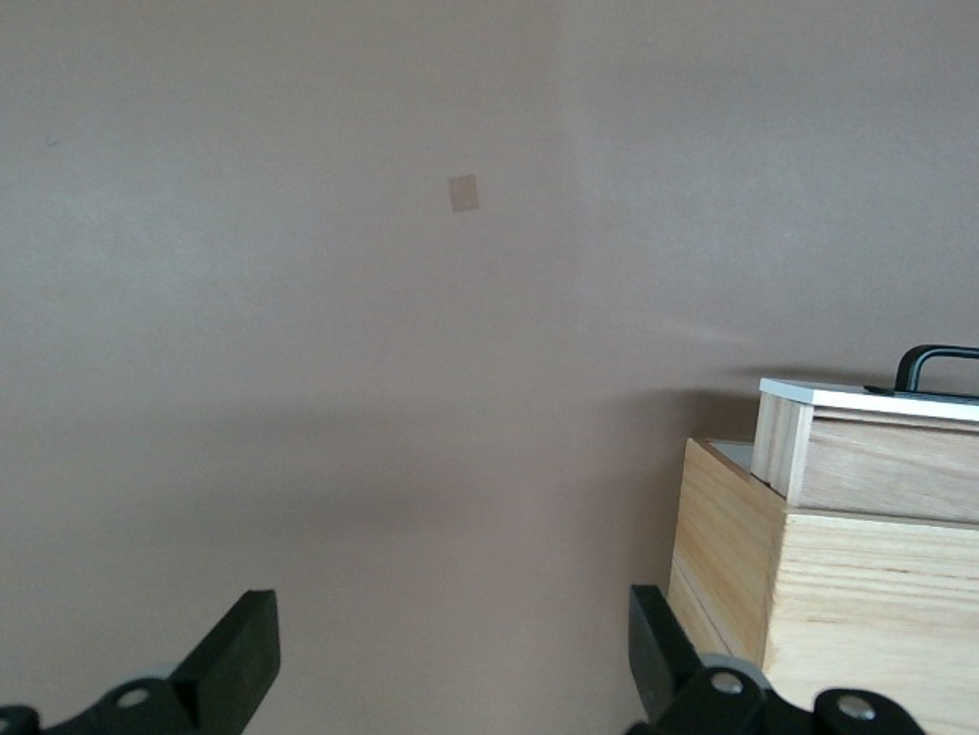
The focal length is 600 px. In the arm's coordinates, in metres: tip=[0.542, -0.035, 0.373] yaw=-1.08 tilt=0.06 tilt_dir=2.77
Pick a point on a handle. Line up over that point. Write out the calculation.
Handle: at (909, 368)
Going straight down, the gripper lands at: (503, 388)
Gap right in the picture ≈ 0.260 m
Gap up in the picture ≈ 0.035 m
Picture right, in the arm's axes = (cos(yaw), sin(yaw)) = (cos(-1.08), sin(-1.08)) = (0.471, -0.882)
Picture up, in the arm's axes = (-sin(yaw), cos(yaw)) = (0.882, 0.471)
Move = gap right × picture right + gap up × picture up = 0.260 × (0.471, -0.882) + 0.035 × (0.882, 0.471) = (0.153, -0.213) m
Goal = tip + move = (0.542, -0.035) + (0.153, -0.213) = (0.695, -0.248) m
Length of the move = √(0.153² + (-0.213)²) = 0.262 m
Lined up already (within 0.02 m)? 0.262 ≥ 0.02, so no
